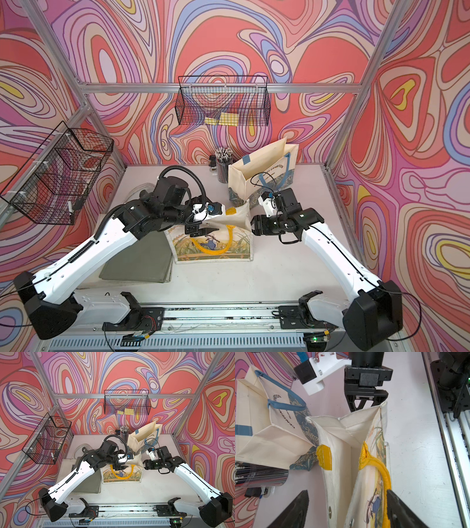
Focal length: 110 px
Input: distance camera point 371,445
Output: 6.8in from the camera.
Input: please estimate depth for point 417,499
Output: About 12.2in from the camera.
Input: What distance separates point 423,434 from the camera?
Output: That's 13.8in.
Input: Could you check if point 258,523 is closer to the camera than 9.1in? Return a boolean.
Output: False
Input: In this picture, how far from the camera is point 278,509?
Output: Its depth is about 16.7in.
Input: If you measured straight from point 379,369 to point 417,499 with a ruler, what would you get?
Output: 12.6in or so.
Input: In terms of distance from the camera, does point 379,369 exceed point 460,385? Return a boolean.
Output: False
